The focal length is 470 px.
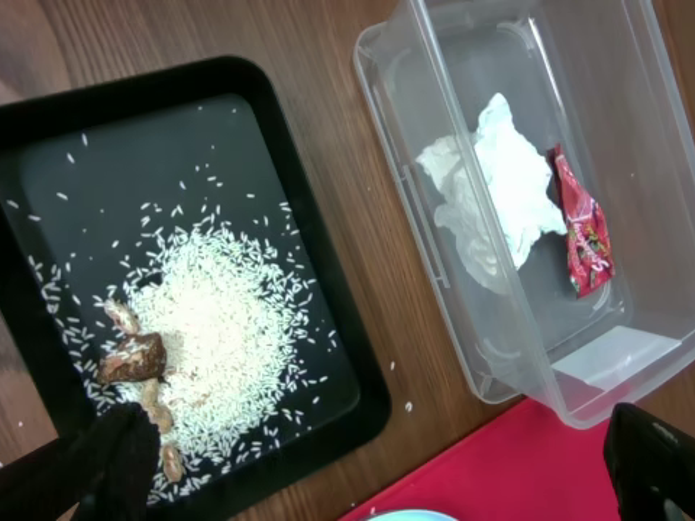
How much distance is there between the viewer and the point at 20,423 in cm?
30.3

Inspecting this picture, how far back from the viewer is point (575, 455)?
41.6 centimetres

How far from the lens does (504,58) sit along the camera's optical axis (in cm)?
40.7

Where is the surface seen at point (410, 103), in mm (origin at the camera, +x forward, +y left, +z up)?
(353, -48, 119)

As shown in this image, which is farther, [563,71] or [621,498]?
[563,71]

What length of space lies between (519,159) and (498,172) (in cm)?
2.3

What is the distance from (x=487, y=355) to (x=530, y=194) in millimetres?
137

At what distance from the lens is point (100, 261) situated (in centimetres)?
31.4

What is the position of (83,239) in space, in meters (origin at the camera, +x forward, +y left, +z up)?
(0.312, 0.168, 0.013)

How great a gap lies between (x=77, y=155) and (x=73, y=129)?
0.017 m

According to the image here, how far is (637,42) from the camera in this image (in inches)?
13.28

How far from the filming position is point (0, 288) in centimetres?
28.3

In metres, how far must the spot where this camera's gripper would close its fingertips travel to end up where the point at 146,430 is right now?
0.046

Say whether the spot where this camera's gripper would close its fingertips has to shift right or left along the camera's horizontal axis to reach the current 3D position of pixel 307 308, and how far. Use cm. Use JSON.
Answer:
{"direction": "left", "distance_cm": 3.5}

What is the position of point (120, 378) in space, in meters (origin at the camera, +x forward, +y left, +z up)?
(0.298, 0.138, -0.073)

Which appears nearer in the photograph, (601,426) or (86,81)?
(86,81)

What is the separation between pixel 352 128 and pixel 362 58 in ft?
0.179

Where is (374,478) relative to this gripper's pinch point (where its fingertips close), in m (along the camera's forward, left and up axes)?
(0.269, -0.015, -0.136)

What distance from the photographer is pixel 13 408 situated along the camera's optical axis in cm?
30.2

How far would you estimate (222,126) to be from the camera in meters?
0.337

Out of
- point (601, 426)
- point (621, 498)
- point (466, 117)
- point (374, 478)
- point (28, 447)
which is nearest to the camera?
point (621, 498)

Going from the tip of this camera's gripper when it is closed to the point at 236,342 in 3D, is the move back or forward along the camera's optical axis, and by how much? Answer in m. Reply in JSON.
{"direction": "forward", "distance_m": 0.240}

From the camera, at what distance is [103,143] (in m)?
0.317

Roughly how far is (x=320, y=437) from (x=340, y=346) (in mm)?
68

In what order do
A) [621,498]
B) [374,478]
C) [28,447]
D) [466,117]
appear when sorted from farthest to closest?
1. [466,117]
2. [374,478]
3. [28,447]
4. [621,498]

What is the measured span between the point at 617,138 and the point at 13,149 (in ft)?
1.452

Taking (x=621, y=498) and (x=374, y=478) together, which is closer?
(x=621, y=498)
